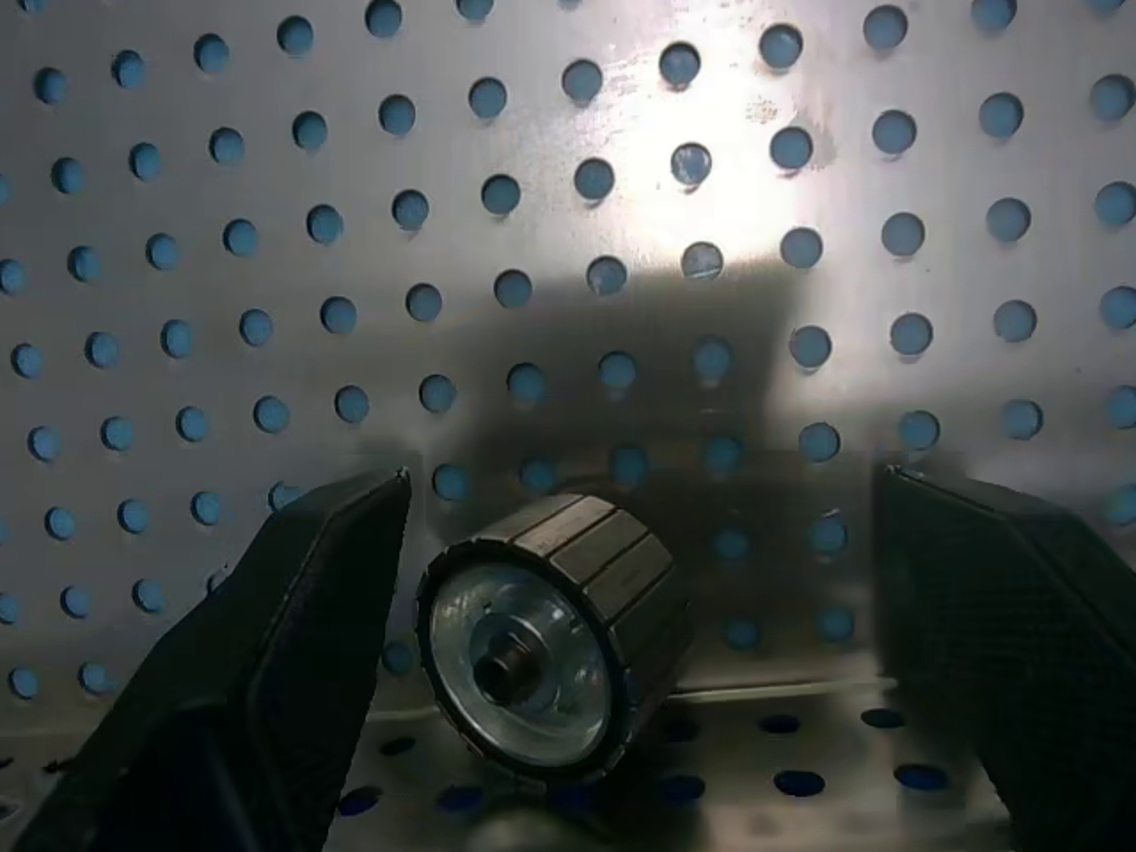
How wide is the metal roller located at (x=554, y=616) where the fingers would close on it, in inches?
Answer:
1.5
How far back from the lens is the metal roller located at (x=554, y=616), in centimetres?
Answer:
9.0
